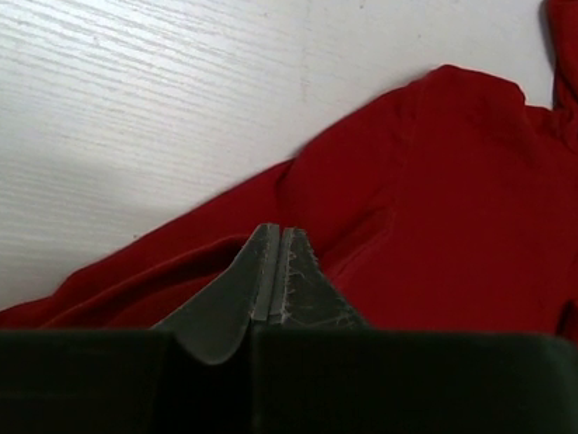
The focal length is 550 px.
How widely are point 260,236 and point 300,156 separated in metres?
0.153

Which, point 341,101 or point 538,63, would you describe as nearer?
point 341,101

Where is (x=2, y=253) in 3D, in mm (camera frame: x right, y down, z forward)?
(-117, 15, 228)

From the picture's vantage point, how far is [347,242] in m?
0.298

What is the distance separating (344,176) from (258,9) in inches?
3.79

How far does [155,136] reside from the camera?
25.0 cm

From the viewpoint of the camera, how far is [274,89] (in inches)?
10.80

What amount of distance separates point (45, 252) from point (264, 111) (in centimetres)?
11.9

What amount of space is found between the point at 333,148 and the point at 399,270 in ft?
0.281

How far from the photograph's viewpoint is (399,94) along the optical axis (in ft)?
1.001

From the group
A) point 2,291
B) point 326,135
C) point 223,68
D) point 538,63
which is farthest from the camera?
point 538,63

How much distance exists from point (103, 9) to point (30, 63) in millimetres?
38

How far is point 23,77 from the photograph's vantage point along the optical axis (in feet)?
0.726

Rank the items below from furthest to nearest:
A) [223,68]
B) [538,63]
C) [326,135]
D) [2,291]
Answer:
[538,63], [326,135], [223,68], [2,291]

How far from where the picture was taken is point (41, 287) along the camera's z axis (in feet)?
0.776

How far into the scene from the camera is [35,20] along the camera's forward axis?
0.220m

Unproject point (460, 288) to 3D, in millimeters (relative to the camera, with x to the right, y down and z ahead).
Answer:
(109, 45, 351)

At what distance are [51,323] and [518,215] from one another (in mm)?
290

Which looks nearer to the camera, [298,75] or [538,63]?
[298,75]

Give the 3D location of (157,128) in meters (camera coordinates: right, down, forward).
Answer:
(-0.059, -0.040, 0.250)

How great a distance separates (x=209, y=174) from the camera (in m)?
0.265

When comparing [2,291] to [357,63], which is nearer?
[2,291]

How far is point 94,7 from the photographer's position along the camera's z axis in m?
0.230
